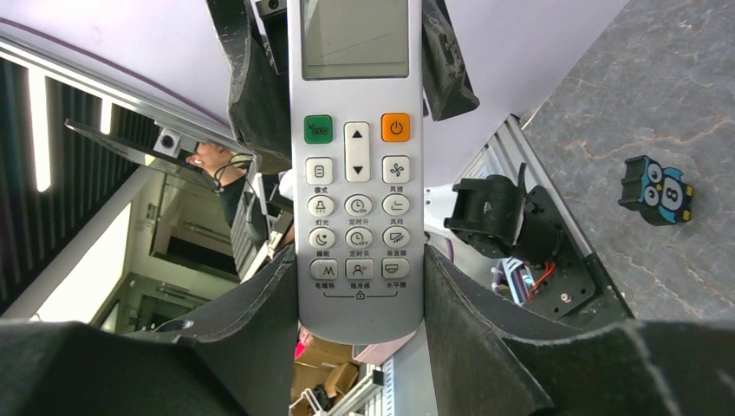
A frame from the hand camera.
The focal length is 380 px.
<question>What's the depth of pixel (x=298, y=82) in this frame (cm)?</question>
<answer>It's 12.7cm away.</answer>
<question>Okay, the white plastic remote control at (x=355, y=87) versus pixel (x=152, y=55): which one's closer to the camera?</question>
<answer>Closer: the white plastic remote control at (x=355, y=87)</answer>
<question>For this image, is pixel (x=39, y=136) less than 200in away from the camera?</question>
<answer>Yep</answer>
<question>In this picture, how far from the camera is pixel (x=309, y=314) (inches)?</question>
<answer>I'd say 5.3in.</answer>
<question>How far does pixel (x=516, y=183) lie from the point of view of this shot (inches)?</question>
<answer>The camera is 24.3in from pixel (x=516, y=183).</answer>
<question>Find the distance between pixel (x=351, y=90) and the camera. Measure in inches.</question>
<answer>Depth: 5.0in.</answer>
